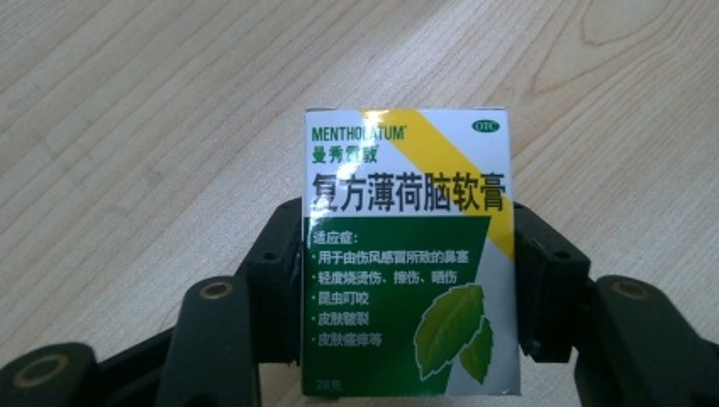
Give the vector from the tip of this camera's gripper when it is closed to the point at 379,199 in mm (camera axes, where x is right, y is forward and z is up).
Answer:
(-5, -34, 8)

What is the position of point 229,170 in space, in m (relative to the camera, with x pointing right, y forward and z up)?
(-0.044, 0.126, 0.011)

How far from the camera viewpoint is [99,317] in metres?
0.120

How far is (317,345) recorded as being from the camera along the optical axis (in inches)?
3.01

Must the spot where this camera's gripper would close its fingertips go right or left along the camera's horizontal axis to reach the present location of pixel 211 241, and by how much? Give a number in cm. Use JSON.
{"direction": "left", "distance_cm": 5.9}

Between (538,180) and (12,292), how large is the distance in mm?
180

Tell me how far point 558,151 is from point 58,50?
18.0 centimetres

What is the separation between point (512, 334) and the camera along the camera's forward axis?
3.02 inches

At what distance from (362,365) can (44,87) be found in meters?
0.143

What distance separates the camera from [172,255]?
122mm

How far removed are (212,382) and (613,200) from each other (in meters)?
0.133

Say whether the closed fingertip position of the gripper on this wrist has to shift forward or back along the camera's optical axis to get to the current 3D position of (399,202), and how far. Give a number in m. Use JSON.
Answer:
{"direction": "back", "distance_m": 0.034}

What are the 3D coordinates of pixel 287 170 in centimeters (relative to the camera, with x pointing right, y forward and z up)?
(-2.5, 12.6, 1.1)

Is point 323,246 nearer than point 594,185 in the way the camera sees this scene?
Yes

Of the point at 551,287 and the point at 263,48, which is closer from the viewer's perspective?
the point at 551,287

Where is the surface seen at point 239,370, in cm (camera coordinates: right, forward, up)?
(-1.6, 5.0, -2.3)

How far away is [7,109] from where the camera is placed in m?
0.127

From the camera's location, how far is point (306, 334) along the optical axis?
0.077 m

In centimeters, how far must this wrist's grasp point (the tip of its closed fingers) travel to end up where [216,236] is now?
5.9

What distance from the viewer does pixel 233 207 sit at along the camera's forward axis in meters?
0.124

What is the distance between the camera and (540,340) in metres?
0.073

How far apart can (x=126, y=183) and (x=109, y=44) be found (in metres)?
0.051

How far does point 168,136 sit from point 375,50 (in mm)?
78

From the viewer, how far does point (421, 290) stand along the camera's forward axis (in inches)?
3.04
